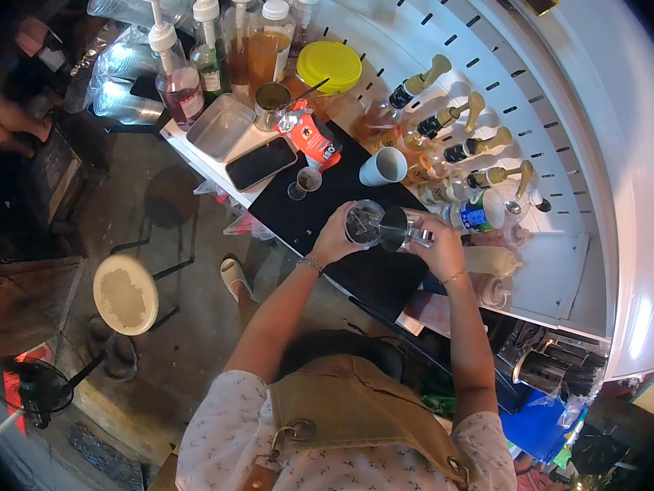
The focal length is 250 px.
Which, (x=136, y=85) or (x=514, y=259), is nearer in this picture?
(x=136, y=85)

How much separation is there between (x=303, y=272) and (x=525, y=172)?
0.425 m

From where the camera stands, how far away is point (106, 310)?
63.4 cm

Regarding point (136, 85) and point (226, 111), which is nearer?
point (136, 85)

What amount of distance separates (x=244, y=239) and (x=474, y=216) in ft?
3.495

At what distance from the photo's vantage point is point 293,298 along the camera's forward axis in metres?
0.407

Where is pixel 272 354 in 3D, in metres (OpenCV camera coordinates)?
(-0.077, 0.156, 0.332)

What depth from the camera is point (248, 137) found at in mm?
512

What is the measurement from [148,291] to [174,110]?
0.597 m

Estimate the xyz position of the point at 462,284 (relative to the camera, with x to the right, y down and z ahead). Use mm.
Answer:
(192, 56, 317)

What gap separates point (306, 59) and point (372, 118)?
184mm

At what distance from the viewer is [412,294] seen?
0.632 metres

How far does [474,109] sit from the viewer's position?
0.914 ft

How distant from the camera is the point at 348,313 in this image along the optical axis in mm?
1360

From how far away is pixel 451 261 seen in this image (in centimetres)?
32.5

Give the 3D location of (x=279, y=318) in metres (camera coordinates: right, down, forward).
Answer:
(-0.072, 0.112, 0.371)

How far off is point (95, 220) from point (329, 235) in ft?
4.472

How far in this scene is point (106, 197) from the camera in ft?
3.164

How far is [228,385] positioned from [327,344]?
0.262 m

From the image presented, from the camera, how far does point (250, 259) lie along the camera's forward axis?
121.9 centimetres
